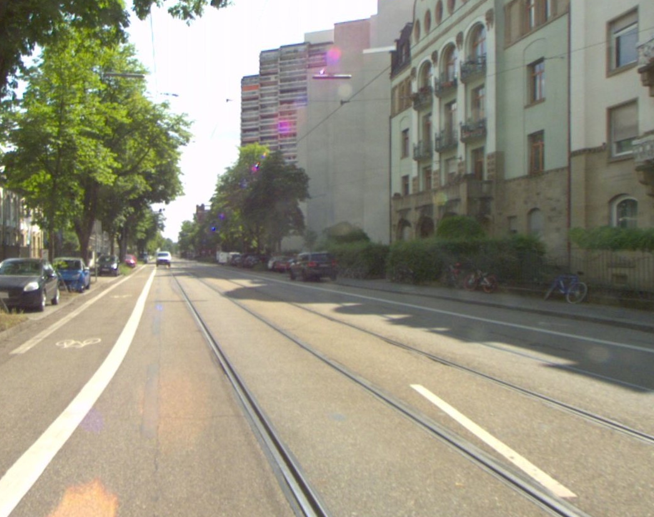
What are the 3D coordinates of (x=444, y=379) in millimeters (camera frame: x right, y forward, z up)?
(1400, 7971, -1580)

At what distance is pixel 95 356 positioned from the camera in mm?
8778

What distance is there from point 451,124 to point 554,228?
38.0 ft

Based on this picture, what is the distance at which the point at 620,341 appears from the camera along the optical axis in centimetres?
1252

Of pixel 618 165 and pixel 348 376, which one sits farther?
pixel 618 165

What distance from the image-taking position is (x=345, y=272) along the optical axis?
38.3m

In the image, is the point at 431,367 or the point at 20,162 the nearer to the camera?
the point at 431,367

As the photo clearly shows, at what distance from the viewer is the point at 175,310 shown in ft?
52.5

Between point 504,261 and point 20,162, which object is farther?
point 504,261

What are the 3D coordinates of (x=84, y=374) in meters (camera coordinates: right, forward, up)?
(-3.42, 7.39, -1.64)

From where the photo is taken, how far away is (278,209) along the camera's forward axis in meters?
58.1

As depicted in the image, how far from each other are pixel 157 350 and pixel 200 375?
2010 mm

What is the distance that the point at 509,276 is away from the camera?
26.9 m

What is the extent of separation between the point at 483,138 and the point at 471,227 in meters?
8.24

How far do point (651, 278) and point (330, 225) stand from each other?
44.7 meters

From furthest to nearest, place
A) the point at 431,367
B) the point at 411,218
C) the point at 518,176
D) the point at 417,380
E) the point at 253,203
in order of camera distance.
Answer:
the point at 253,203
the point at 411,218
the point at 518,176
the point at 431,367
the point at 417,380

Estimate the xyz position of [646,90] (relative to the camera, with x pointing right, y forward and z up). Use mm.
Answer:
(11307, 24553, 6239)

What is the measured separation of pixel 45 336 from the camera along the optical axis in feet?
35.7

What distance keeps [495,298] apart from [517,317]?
14.6ft

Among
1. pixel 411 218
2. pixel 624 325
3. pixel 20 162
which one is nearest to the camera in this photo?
pixel 624 325

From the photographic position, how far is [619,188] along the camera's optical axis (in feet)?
84.6

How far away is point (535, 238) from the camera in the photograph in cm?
2745

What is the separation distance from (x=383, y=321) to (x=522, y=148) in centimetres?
2039
